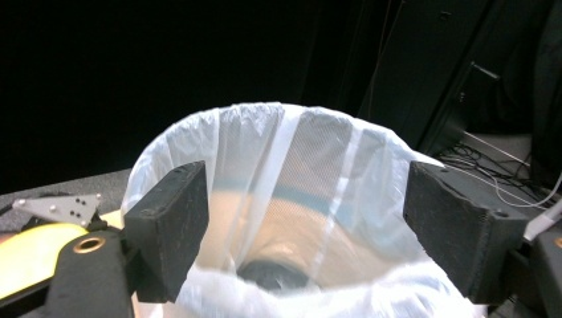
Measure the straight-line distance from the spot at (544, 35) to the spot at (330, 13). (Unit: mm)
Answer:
1163 millimetres.
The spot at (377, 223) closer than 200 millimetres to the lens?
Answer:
No.
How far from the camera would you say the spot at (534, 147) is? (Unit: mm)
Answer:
1745 millimetres.
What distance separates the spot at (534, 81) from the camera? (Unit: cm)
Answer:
163.0 centimetres.
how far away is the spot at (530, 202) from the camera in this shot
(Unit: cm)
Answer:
168.5 centimetres.
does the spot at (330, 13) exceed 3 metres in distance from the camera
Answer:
No.
